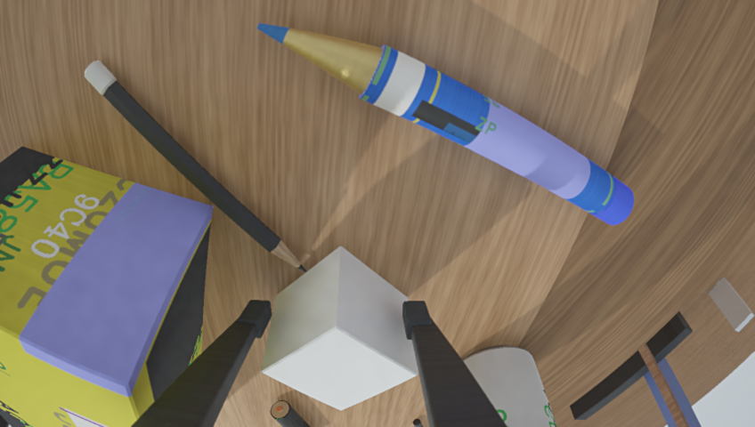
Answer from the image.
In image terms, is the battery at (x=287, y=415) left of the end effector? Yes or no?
Yes.
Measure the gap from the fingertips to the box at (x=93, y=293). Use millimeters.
93 mm.
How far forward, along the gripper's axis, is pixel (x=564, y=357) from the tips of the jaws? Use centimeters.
4.7 cm.
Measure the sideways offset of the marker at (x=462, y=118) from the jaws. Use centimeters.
4.1 cm right.
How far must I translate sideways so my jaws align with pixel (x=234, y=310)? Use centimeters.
5.2 cm left.
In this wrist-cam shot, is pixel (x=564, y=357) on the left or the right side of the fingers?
Right.
